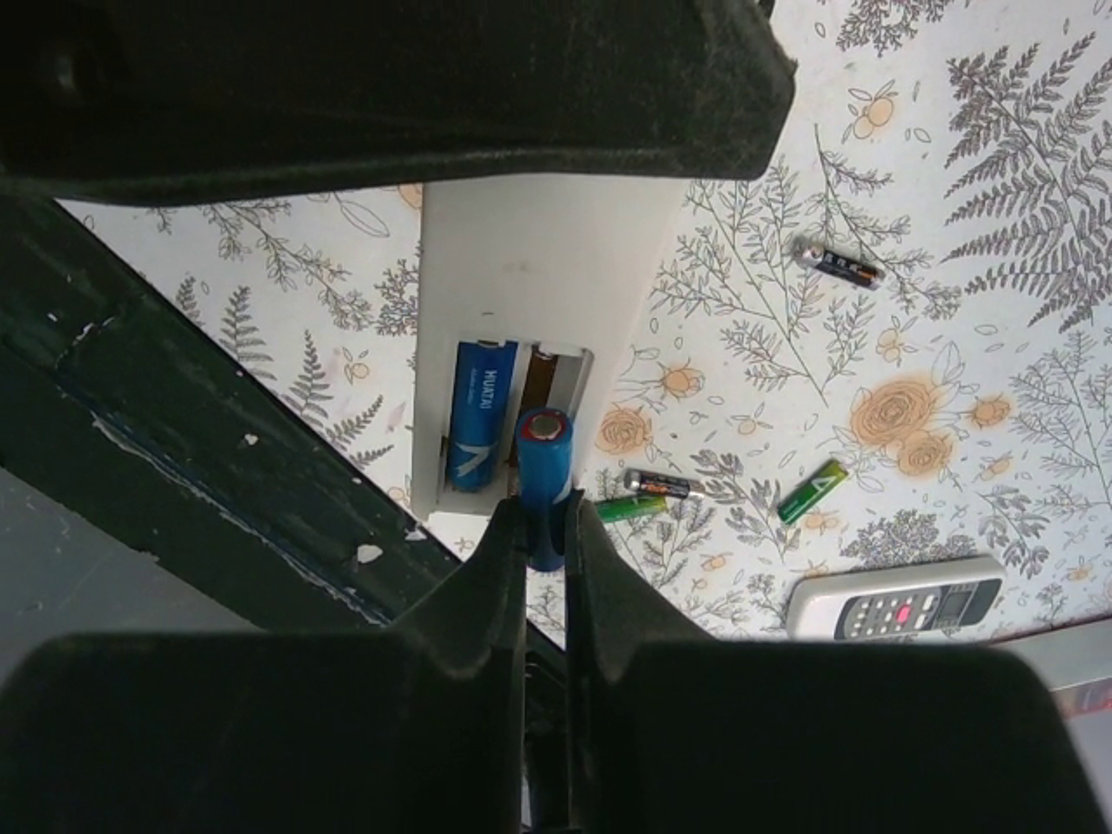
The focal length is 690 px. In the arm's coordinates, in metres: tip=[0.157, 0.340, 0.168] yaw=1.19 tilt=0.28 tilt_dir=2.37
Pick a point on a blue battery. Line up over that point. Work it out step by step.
Blue battery: pixel (483, 364)
Spot straight below the gripper: (550, 512)
Gap right in the picture ≈ -0.012 m
Gap up in the picture ≈ 0.043 m
Picture right, in the arm's axes = (cos(yaw), sin(yaw)) = (cos(1.19), sin(1.19)) = (0.372, 0.928)
Picture up, in the arm's axes = (-sin(yaw), cos(yaw)) = (-0.928, 0.372)
Move = gap right · picture right + gap up · picture up = -0.012 · (0.372, 0.928) + 0.043 · (-0.928, 0.372) = (-0.044, 0.005) m
New position = tip + move = (0.157, 0.340) + (-0.044, 0.005) = (0.113, 0.345) m
Distance to move = √((-0.044)² + 0.005²) = 0.044 m
Lined up already (within 0.02 m)? 0.044 ≥ 0.02, so no
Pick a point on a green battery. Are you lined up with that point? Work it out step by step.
Green battery: pixel (831, 473)
Spot straight below the gripper: (550, 512)
Gap right in the picture ≈ 0.161 m
Gap up in the picture ≈ -0.126 m, after correcting for the viewing angle (in raw pixels, the point is above the landing spot)
Picture right, in the arm's axes = (cos(yaw), sin(yaw)) = (cos(1.19), sin(1.19)) = (0.372, 0.928)
Picture up, in the arm's axes = (-sin(yaw), cos(yaw)) = (-0.928, 0.372)
Move = gap right · picture right + gap up · picture up = 0.161 · (0.372, 0.928) + (-0.126) · (-0.928, 0.372) = (0.177, 0.103) m
New position = tip + move = (0.157, 0.340) + (0.177, 0.103) = (0.334, 0.443) m
Distance to move = √(0.177² + 0.103²) = 0.205 m
Lined up (within 0.02 m)? 0.205 ≥ 0.02, so no
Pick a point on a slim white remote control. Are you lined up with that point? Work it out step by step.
Slim white remote control: pixel (935, 595)
Spot straight below the gripper: (550, 512)
Gap right in the picture ≈ 0.251 m
Gap up in the picture ≈ -0.227 m
Picture right, in the arm's axes = (cos(yaw), sin(yaw)) = (cos(1.19), sin(1.19)) = (0.372, 0.928)
Picture up, in the arm's axes = (-sin(yaw), cos(yaw)) = (-0.928, 0.372)
Move = gap right · picture right + gap up · picture up = 0.251 · (0.372, 0.928) + (-0.227) · (-0.928, 0.372) = (0.304, 0.148) m
New position = tip + move = (0.157, 0.340) + (0.304, 0.148) = (0.461, 0.488) m
Distance to move = √(0.304² + 0.148²) = 0.338 m
Lined up (within 0.02 m)? 0.338 ≥ 0.02, so no
